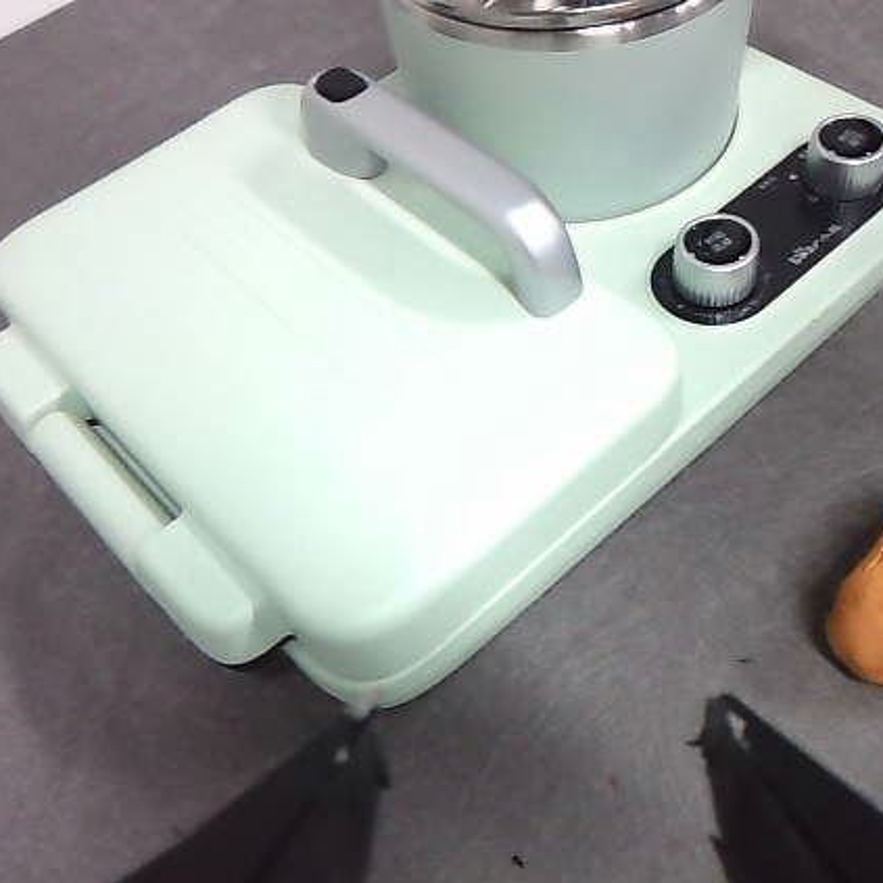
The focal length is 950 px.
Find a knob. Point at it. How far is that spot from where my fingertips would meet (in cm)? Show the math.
Where the fingertips would meet: pixel (551, 729), depth ≈ 12.3 cm
Knob: pixel (717, 255), depth ≈ 37.0 cm
Forward = object depth − fingertip depth = 37.0 − 12.3 = 24.7 cm
Right of the fingertips ≈ 6.6 cm
Down from the fingertips ≈ -12.6 cm
Straight-line distance = √(forward² + right² + down²) = √(24.7² + 6.6² + (-12.6)²) = 28.5 cm
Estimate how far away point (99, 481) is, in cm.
33.9
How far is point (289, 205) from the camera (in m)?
0.388
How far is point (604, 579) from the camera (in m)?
0.385
